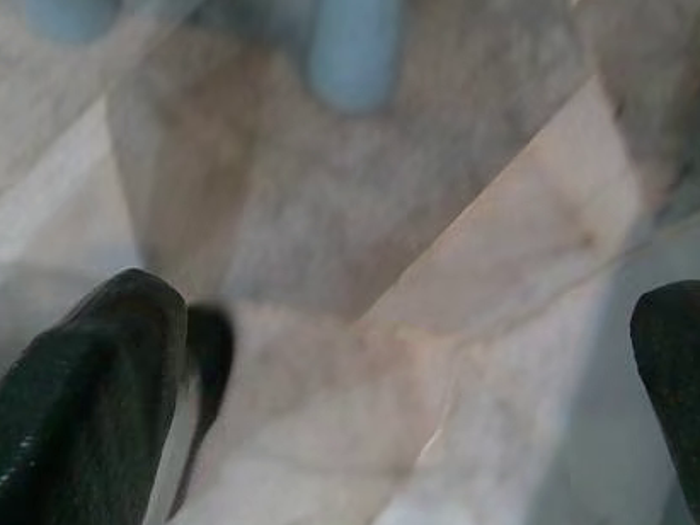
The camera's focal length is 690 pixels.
Q: The surface at [651, 382] from the surface at [680, 200], distance?
A: 68.1 cm
Q: How far is it from the surface at [217, 275] over to the surface at [683, 467]?
A: 58.2 cm
Q: distance from camera to the surface at [217, 275]?
A: 64.6 cm
Q: Give the 3D distance separating the surface at [215, 362] and the surface at [74, 109].
A: 26.8 cm
